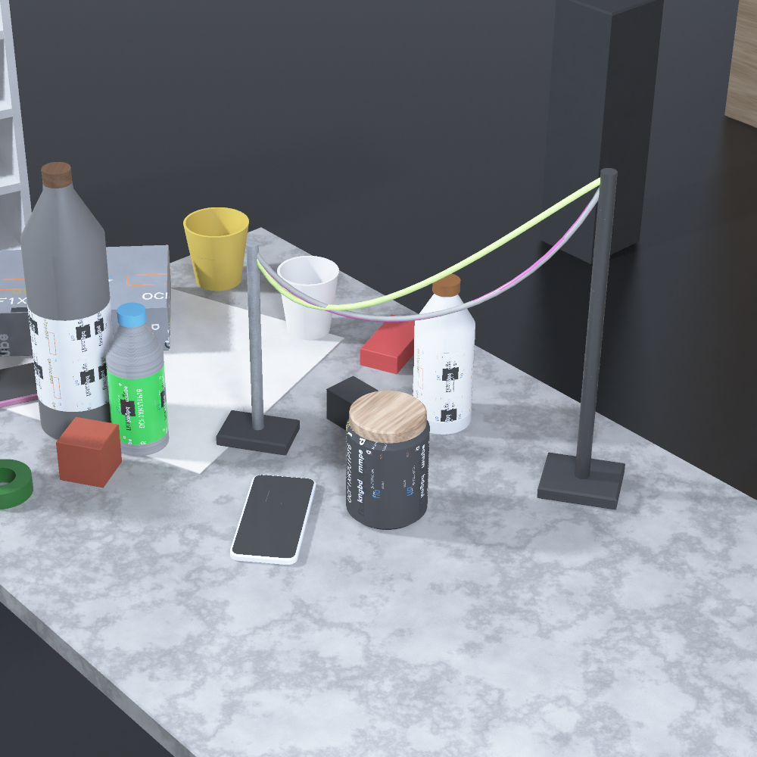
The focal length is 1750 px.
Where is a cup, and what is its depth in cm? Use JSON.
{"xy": [216, 246], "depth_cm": 217.0}
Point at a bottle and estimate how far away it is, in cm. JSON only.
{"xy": [137, 384], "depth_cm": 185.6}
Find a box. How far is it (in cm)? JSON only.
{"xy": [389, 347], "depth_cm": 206.0}
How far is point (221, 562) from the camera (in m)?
1.753
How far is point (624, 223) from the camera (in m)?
3.802
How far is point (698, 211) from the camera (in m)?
4.003
